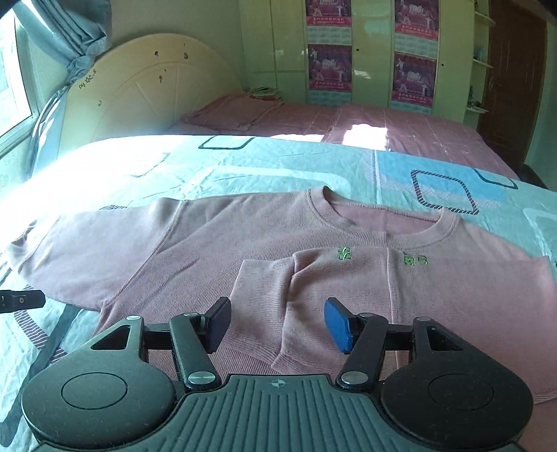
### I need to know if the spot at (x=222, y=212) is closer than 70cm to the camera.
Yep.

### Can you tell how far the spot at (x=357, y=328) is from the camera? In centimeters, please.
That's 9.5cm.

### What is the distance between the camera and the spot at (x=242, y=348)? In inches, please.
It's 7.5in away.

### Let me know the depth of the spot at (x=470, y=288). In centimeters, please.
21.2cm.

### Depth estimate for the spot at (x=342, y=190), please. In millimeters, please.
I'd estimate 355mm.

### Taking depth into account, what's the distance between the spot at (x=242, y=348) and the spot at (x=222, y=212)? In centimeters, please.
About 18.9cm, straight-line.

